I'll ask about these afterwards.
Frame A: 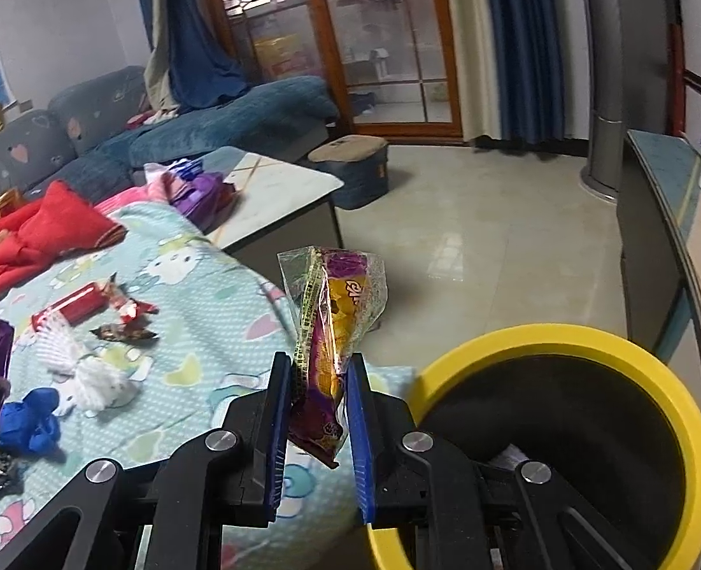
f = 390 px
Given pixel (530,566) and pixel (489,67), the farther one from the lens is pixel (489,67).
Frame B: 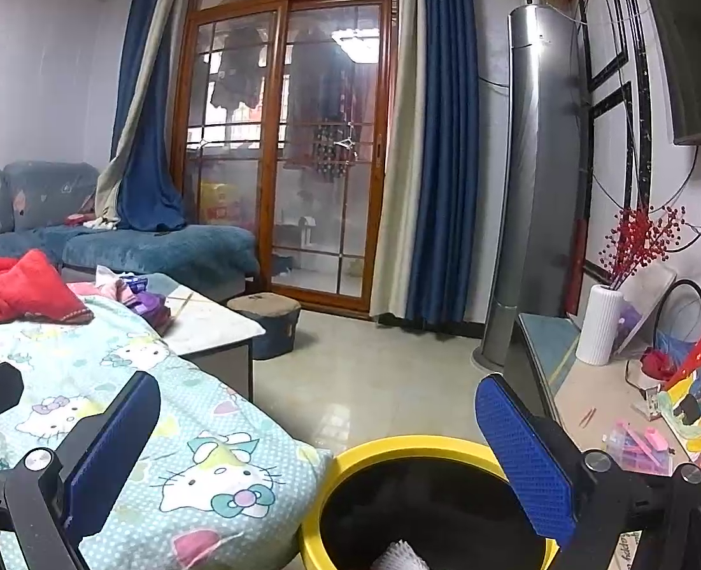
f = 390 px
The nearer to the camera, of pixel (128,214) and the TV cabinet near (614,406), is the TV cabinet near (614,406).
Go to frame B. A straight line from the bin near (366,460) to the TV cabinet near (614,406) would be 23 inches long.
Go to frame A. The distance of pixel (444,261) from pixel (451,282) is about 4 inches.
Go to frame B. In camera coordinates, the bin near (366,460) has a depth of 16 inches.
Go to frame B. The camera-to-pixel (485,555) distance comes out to 15 inches.
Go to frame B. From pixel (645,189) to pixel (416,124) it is 49 inches.
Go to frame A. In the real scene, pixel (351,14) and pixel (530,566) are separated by 100 inches, point to point.
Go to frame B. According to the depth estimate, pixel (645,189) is 40 inches from the camera.
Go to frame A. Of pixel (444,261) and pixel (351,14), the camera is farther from pixel (351,14).
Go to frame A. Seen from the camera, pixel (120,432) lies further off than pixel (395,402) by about 6 inches.
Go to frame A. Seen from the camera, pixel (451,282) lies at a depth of 47 inches.
